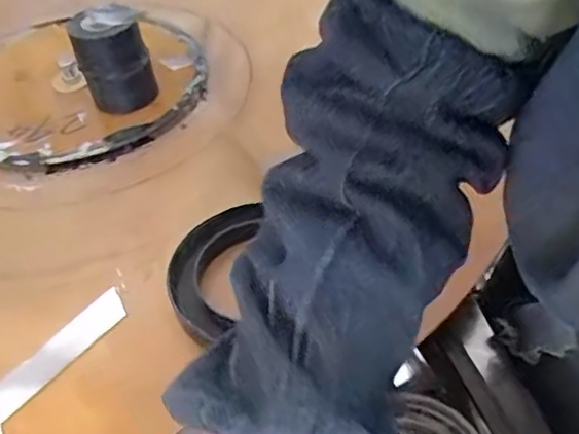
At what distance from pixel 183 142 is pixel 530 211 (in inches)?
15.08

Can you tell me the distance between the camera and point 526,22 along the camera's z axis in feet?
0.779

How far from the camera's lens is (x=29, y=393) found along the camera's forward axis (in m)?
0.401

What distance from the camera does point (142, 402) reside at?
38.4cm

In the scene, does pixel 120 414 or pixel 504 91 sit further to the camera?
pixel 120 414

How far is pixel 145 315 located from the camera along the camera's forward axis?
1.455 feet

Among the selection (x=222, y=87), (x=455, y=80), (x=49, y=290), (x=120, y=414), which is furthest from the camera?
(x=222, y=87)

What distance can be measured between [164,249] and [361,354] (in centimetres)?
25.4

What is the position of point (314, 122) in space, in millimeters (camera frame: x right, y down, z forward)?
(11, -41, 280)

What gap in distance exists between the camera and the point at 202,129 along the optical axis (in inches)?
24.19

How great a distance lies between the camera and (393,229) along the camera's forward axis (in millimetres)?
269

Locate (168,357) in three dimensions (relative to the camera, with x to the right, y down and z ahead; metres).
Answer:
(-0.085, 0.098, 0.414)

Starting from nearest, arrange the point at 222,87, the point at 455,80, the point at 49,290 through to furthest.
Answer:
the point at 455,80 < the point at 49,290 < the point at 222,87

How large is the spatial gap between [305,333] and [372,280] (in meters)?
0.039

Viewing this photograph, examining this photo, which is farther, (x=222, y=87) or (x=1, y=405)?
(x=222, y=87)

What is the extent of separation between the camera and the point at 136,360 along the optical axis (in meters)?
0.414

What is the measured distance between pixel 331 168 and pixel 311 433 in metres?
0.113

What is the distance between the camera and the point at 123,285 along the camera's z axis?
0.464 meters

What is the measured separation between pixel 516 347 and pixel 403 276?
226 mm

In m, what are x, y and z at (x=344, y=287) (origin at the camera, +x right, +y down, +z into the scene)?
(0.023, 0.031, 0.260)

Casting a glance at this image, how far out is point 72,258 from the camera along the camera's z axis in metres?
0.485

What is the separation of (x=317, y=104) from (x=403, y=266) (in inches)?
3.25

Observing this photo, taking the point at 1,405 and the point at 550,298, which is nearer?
the point at 550,298
